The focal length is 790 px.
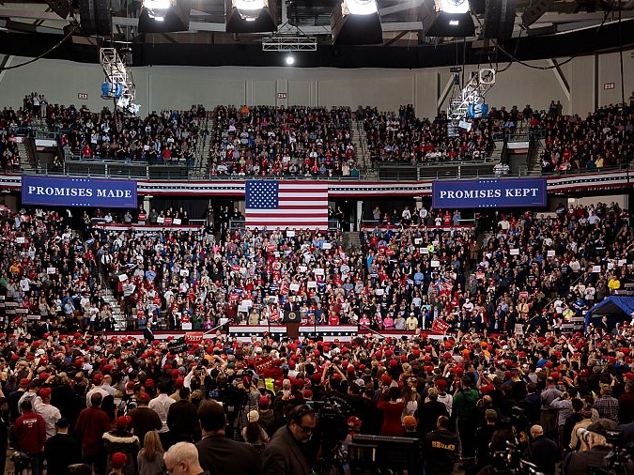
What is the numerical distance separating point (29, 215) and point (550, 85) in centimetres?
2906

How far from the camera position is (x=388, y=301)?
112 feet

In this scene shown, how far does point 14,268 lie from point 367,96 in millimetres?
26614

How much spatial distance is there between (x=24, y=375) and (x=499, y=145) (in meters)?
31.7

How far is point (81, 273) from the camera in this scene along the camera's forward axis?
3313cm

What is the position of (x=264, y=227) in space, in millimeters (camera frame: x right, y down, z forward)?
(-2587, -485, 38859)

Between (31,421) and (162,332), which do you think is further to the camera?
(162,332)

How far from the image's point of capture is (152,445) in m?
7.72

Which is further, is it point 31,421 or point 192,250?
point 192,250

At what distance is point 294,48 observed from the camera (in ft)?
114

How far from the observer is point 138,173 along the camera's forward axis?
40.5 meters

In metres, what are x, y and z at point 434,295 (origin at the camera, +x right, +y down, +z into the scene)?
(4.98, 2.45, 33.71)

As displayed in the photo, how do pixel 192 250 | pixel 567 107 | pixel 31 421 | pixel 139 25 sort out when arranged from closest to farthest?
pixel 31 421
pixel 139 25
pixel 192 250
pixel 567 107

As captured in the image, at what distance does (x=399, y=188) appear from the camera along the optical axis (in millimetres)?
40853

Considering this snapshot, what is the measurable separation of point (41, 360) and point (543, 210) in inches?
1224

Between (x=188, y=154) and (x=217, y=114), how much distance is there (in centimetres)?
453

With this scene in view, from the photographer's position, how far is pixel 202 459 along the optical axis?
5994mm

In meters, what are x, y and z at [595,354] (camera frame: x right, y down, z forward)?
(6.37, 2.67, 18.24)

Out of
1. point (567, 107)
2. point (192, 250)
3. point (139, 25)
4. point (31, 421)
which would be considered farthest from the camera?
point (567, 107)

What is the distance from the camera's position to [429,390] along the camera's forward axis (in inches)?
449

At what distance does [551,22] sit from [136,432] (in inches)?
1057

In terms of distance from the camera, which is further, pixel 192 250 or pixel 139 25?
pixel 192 250

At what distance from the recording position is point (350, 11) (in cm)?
1421
